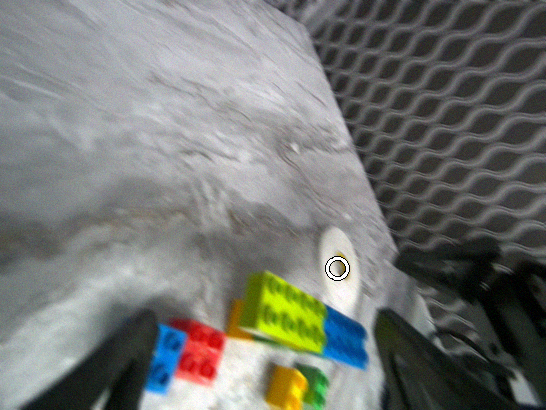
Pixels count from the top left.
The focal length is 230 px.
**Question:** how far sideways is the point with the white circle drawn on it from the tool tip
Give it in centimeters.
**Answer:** Right 11.6 centimeters.

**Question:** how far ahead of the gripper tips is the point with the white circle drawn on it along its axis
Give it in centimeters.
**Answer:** 22.7 centimeters.

